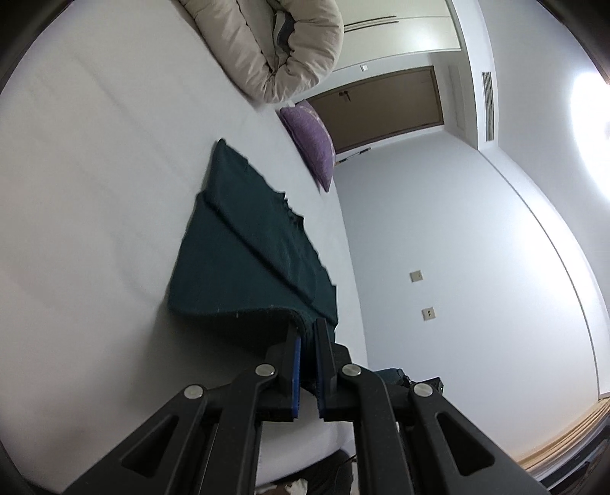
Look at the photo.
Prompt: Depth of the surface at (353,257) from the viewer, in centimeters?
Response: 189 centimeters

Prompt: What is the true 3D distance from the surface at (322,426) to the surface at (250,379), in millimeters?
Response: 450 millimeters

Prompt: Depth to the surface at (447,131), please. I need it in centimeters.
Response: 220 centimeters

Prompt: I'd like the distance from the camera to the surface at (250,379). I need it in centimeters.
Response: 7 centimeters

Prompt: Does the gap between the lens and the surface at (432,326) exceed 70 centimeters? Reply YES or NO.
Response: YES

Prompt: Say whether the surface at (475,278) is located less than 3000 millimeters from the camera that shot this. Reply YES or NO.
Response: YES

